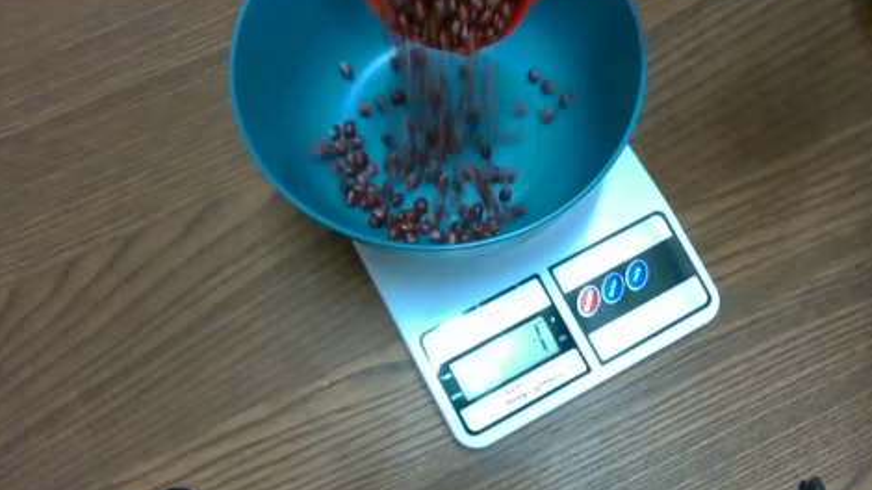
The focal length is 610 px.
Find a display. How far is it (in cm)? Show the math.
Location: (522, 348)
Edge pixels: (459, 382), (552, 332)
Apparent size = √((552 − 459)² + (382 − 332)²) = 106 px
Physical size ≈ 5.2 cm
Distance from the camera = focal length × physical size ÷ apparent size = 610 × 5.2 ÷ 106 = 29.9 cm
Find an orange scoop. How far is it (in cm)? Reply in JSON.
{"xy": [488, 28], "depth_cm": 23.0}
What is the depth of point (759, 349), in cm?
31.8
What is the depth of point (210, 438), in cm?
30.3
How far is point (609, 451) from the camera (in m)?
0.304
